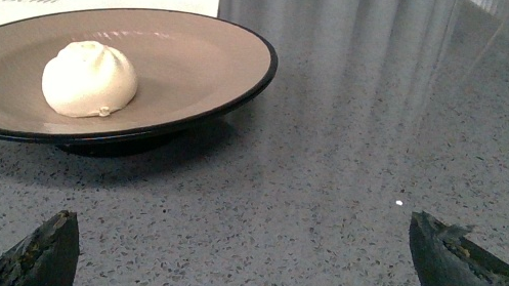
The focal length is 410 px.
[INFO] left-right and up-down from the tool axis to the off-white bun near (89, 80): 7.3 cm left; 2.2 cm down
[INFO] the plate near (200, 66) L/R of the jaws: left
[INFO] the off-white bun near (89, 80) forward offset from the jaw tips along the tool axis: 14.3 cm
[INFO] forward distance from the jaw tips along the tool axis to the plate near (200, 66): 21.9 cm
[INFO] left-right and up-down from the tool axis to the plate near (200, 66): 1.0 cm left; 4.3 cm down
